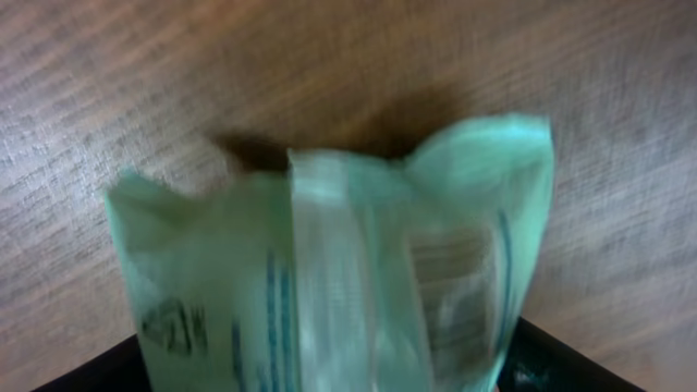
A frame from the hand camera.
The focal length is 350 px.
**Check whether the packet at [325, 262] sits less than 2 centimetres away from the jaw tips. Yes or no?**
No.

